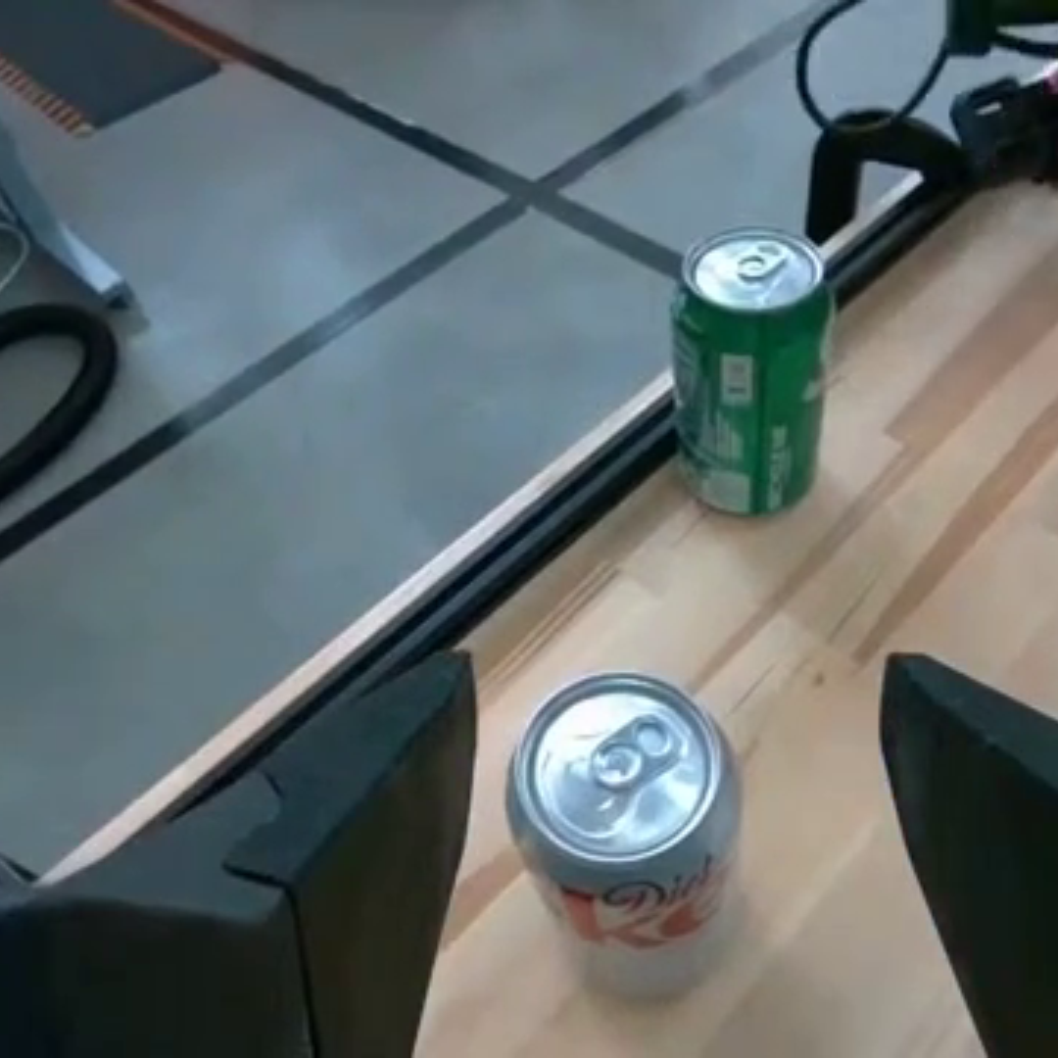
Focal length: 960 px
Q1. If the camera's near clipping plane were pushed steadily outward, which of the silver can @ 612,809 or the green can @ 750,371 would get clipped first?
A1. the silver can

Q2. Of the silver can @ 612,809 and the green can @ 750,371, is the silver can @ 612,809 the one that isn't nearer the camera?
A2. no

